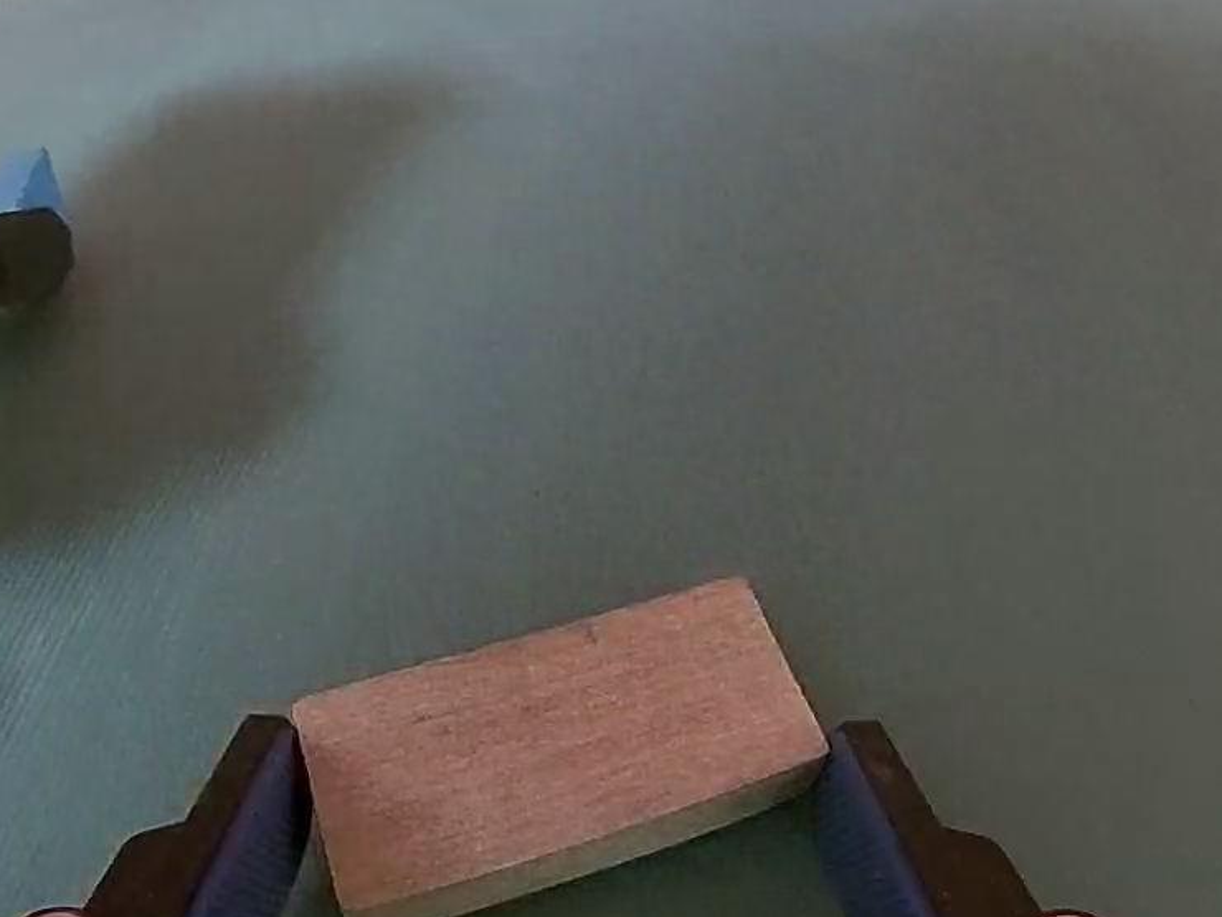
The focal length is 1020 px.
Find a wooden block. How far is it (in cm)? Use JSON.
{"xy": [504, 770], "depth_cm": 11.4}
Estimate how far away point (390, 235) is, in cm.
21.9
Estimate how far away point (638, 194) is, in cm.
22.0
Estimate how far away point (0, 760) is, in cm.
14.2
